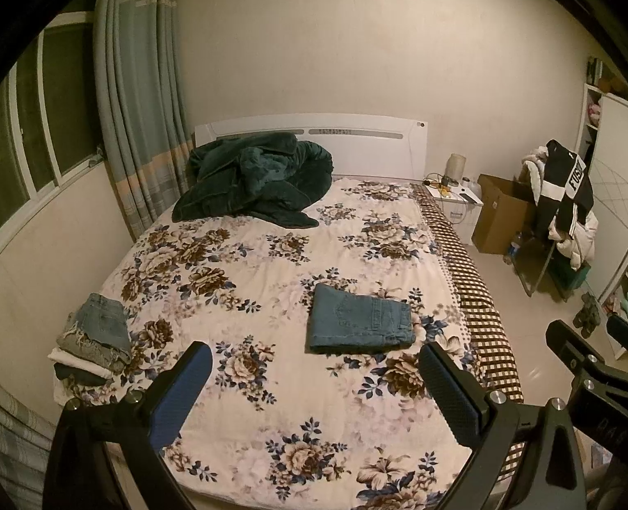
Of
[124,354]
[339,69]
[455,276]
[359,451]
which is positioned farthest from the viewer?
[339,69]

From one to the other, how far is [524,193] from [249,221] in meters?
2.345

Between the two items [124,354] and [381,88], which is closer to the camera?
[124,354]

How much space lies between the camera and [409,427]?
0.503 m

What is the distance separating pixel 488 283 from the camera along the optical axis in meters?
1.734

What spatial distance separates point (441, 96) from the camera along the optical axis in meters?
1.511

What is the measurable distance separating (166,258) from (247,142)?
0.939 meters

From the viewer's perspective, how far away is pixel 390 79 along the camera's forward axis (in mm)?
1511

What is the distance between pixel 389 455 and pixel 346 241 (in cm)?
95.2

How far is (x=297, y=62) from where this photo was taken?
1497 mm

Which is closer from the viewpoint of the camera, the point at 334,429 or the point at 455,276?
the point at 334,429

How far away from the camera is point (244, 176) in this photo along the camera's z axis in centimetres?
136.0

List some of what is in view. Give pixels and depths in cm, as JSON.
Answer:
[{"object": "bed", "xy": [238, 422], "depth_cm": 55.3}, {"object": "jeans", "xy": [359, 319], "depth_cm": 74.9}]

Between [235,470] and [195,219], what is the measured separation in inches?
53.75

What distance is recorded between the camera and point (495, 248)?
75.47 inches

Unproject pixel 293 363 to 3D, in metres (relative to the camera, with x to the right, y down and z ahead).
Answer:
(-0.062, 0.319, 0.694)

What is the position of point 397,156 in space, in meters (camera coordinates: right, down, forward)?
(0.673, -0.811, 1.868)

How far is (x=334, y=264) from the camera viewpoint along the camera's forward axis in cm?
109.9
